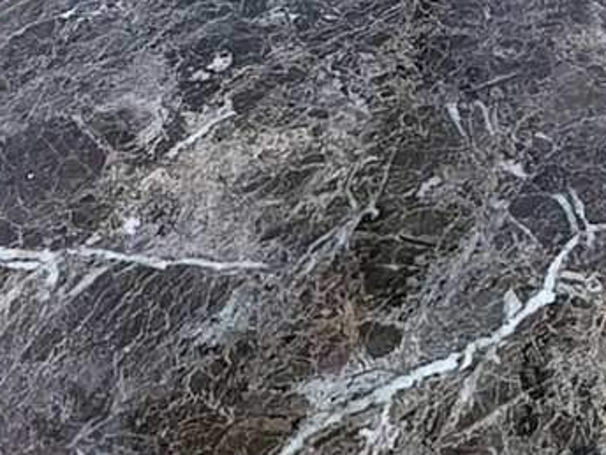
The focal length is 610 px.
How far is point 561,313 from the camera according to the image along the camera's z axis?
243 mm

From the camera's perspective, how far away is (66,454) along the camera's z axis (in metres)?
0.21

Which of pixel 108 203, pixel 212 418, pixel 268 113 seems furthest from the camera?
pixel 268 113

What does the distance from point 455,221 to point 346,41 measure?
0.13 metres

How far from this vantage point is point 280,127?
293mm

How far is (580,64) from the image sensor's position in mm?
331

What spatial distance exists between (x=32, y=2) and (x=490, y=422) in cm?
35.1

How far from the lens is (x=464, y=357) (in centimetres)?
23.2

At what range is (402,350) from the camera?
0.23 metres

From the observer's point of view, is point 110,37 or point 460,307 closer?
point 460,307

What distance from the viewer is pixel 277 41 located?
0.33 meters

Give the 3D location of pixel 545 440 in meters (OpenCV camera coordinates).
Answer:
(0.092, 0.085, 0.213)

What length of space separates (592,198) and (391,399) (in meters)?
0.15

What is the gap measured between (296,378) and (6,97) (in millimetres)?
216

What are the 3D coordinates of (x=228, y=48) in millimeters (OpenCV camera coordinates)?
(-43, -98, 324)

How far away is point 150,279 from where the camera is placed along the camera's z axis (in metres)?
0.25

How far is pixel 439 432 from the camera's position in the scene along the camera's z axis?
21.6 cm

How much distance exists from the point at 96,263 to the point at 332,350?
106 millimetres

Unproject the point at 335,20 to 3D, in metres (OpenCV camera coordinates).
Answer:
(0.018, -0.121, 0.341)

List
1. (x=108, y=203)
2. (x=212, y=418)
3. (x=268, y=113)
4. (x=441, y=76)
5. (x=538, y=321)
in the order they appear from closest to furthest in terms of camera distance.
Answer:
1. (x=212, y=418)
2. (x=538, y=321)
3. (x=108, y=203)
4. (x=268, y=113)
5. (x=441, y=76)

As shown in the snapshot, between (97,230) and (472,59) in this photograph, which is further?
(472,59)

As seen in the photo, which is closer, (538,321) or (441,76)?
(538,321)

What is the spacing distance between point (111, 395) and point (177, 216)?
85mm
